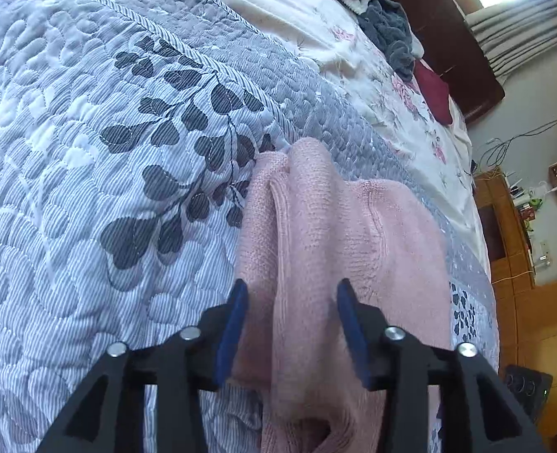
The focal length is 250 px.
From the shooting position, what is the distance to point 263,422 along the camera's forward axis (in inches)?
4.71

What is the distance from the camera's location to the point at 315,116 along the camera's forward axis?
258 mm

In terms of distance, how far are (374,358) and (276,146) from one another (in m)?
0.189

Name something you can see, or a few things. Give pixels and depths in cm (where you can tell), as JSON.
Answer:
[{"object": "dark grey garment", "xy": [378, 15], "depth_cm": 66.0}, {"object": "floral sheet", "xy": [291, 15], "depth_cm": 34.9}, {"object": "power strip", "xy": [527, 383]}, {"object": "pink knitted garment", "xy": [332, 243]}, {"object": "grey quilted bedspread", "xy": [64, 160]}, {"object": "maroon cloth", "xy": [434, 89], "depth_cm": 92.5}]

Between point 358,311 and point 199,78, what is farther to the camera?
point 199,78

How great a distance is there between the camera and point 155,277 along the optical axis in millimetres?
122

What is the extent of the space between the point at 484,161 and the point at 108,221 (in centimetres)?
260.9

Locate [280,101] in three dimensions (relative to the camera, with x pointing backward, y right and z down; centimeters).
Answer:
(-22.0, 0.1, -11.8)

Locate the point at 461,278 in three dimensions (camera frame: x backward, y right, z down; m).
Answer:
(-0.482, 0.434, 0.126)

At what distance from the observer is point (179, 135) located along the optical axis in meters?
0.141

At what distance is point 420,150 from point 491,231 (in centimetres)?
178.8

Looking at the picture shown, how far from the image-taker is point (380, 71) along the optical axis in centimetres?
58.6

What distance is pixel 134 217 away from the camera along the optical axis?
113 millimetres

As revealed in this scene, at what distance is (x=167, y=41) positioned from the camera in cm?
15.5

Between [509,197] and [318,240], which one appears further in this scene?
[509,197]

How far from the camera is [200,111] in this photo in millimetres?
155

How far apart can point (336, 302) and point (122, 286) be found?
0.105 m

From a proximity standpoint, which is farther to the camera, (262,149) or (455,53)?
(455,53)
